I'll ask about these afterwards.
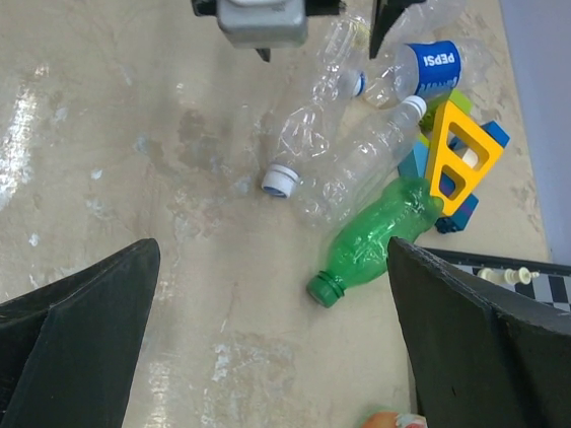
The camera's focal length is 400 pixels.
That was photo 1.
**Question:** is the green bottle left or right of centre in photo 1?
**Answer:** right

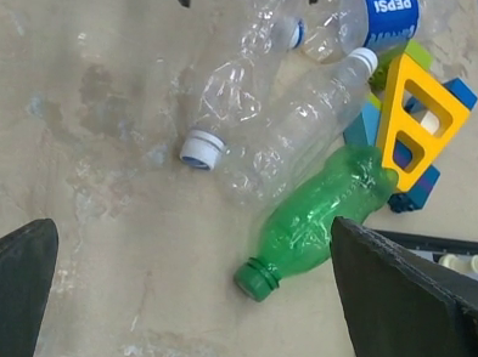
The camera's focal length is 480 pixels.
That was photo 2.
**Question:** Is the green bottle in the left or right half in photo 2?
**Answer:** right

